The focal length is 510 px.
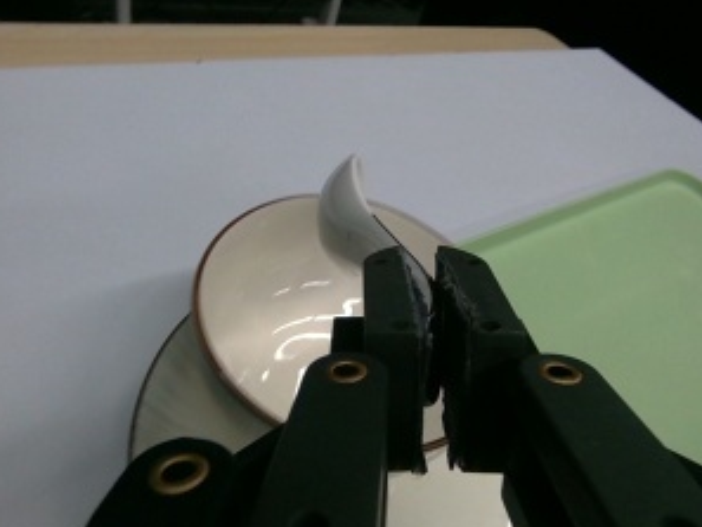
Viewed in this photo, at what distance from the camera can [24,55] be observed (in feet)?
1.168

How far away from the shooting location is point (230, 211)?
301mm

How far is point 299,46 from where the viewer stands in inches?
19.70

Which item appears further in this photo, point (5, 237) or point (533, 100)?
point (533, 100)

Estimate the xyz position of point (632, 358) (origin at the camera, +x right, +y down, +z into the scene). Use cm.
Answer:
(17.5, 5.9, 31.0)

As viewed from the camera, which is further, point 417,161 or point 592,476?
point 417,161

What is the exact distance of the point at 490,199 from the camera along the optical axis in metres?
0.385

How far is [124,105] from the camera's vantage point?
13.39 inches

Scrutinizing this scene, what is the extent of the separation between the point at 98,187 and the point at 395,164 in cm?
19.9

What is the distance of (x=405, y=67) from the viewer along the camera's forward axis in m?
0.494

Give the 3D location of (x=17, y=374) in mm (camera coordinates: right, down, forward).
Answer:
(-132, 44, 210)

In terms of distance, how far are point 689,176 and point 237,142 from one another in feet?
1.424

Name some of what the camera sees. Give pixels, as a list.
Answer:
- white spoon [346, 206]

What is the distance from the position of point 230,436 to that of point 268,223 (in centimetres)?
8.7

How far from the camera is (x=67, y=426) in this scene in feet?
0.662

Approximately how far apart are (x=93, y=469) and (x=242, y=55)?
368mm

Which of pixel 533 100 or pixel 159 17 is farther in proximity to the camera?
pixel 159 17

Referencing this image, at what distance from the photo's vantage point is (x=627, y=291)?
0.353 meters
